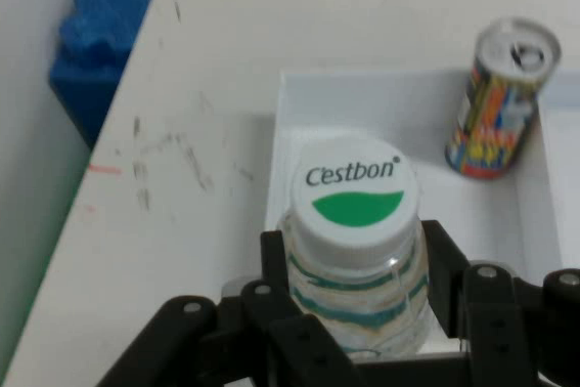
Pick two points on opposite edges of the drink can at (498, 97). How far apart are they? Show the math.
Physical span ≈ 5.0 cm
Edge pixels: (468, 85), (535, 113)
Span in the image = √((535 - 468)² + (113 - 85)²) = 73 px
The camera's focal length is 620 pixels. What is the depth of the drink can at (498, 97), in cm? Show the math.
Depth = focal length × physical span / span in the image = 620 × 5.0 / 73 = 42.5 cm
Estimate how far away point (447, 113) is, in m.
0.52
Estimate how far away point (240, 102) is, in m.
0.58
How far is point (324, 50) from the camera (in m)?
0.61
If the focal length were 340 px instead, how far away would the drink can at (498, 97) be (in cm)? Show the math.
Depth = focal length × physical span / span in the image = 340 × 5.0 / 73 = 23.3 cm
